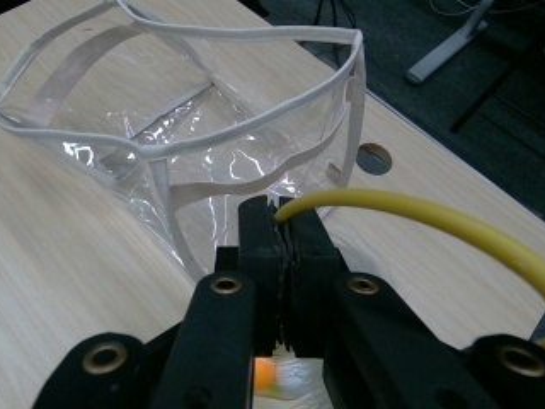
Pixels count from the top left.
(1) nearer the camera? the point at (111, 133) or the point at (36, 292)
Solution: The point at (36, 292)
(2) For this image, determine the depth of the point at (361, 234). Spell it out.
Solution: Four hundred forty millimetres
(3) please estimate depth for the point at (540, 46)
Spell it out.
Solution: One thousand twenty-nine millimetres
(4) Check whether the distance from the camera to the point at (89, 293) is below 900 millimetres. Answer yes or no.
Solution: Yes
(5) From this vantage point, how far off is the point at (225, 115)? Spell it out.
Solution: Four hundred eighty-nine millimetres
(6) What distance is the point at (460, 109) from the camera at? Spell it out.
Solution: One thousand four hundred fifteen millimetres
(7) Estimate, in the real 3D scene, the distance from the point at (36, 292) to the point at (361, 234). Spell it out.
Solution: Three hundred fifty-eight millimetres
